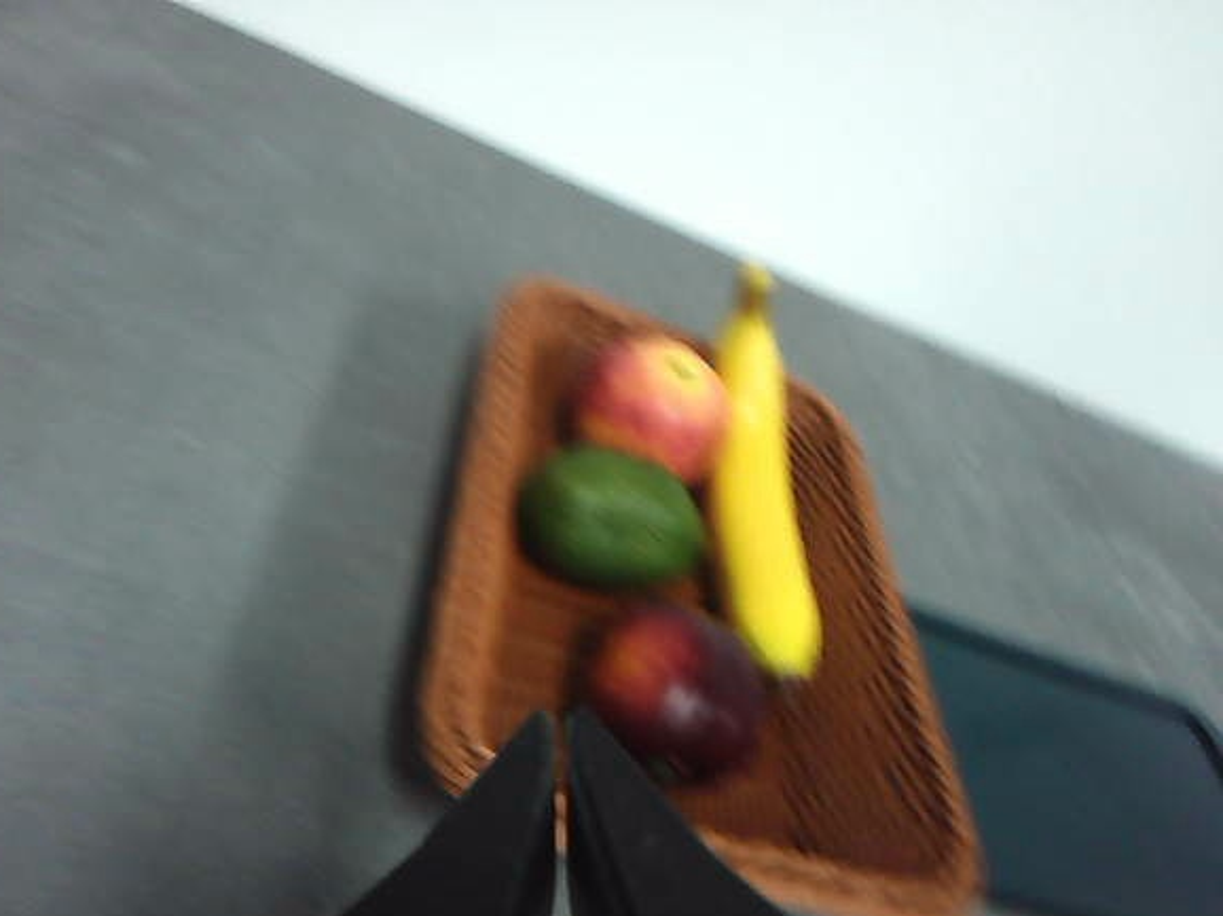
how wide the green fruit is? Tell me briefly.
Roughly 53 mm.
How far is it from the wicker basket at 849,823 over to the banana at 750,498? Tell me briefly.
145 mm or so.
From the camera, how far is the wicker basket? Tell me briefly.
Its depth is about 353 mm.
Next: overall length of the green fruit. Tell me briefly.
close to 78 mm
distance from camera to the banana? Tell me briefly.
That's 431 mm.
